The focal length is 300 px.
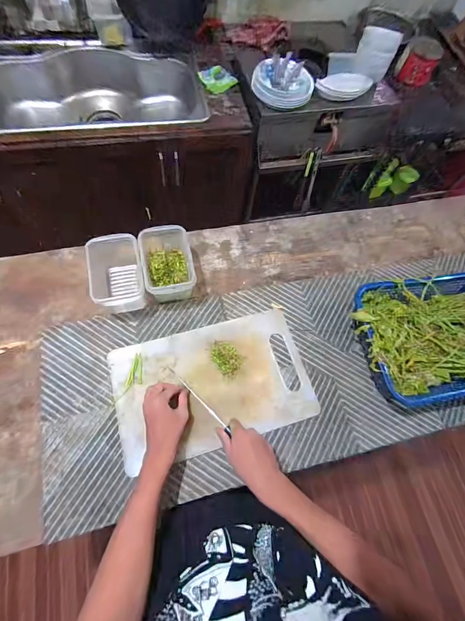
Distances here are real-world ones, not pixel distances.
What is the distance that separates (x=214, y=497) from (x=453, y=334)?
2.016 ft

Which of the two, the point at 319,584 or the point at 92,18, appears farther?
the point at 92,18

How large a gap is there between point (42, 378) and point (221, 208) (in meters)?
1.009

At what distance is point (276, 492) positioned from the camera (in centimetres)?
47.4

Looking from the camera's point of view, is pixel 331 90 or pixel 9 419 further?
pixel 331 90

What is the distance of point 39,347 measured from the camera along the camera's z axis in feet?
2.032

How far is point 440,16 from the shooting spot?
4.508ft

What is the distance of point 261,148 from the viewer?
1.227 m

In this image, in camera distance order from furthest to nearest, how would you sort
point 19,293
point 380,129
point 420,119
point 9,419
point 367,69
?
point 420,119
point 380,129
point 367,69
point 19,293
point 9,419

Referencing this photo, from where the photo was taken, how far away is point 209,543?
0.402 metres

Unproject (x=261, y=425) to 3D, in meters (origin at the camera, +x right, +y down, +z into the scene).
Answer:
(0.059, 0.231, 0.594)

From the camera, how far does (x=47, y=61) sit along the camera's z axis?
3.840ft

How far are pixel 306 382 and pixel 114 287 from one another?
48.8 cm

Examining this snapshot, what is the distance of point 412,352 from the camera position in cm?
63.8

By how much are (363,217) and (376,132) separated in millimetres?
701

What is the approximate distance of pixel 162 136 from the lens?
43.63 inches

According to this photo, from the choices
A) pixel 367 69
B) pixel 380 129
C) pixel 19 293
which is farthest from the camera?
pixel 380 129

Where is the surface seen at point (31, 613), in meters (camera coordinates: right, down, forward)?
(-0.305, 0.458, 0.436)

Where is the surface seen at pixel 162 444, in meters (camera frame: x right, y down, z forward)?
(-0.120, 0.227, 0.496)

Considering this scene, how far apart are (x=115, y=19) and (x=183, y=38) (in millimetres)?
265

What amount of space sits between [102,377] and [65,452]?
5.85 inches

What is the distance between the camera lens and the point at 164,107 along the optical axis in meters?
1.352

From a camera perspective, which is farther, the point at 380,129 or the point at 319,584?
the point at 380,129
